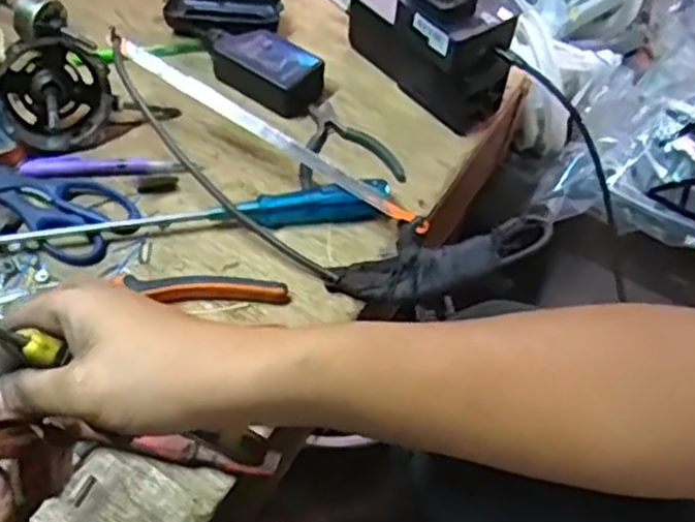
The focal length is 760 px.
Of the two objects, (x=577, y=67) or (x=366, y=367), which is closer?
(x=366, y=367)

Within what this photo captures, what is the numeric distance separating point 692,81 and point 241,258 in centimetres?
51.7

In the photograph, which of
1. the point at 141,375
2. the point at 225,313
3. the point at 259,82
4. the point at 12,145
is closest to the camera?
the point at 141,375

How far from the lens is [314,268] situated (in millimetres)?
582

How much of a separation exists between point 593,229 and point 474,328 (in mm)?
573

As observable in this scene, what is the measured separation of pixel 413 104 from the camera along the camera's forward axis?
2.333ft

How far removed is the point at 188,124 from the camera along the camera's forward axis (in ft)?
2.20

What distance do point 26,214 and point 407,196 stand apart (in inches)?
12.06

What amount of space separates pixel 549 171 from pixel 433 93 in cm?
20.9

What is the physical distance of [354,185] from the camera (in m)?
0.61

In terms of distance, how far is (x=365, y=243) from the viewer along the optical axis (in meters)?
0.61

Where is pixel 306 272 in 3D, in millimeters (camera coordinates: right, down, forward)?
(-32, 9, 584)

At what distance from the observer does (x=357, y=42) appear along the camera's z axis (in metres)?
0.74

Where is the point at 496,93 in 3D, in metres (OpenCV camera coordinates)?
(0.129, -0.144, 0.682)

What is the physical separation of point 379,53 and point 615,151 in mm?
276

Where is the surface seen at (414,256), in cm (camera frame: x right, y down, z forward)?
(5.0, -0.3, 57.2)

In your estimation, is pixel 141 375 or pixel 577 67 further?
pixel 577 67

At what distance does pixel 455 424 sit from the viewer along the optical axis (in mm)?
308

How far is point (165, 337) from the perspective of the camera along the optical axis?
0.30 metres

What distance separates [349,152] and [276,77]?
90 millimetres

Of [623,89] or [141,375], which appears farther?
[623,89]

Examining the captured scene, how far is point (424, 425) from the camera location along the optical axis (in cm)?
30.9

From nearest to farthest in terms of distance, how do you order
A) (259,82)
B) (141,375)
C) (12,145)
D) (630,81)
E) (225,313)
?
1. (141,375)
2. (225,313)
3. (12,145)
4. (259,82)
5. (630,81)
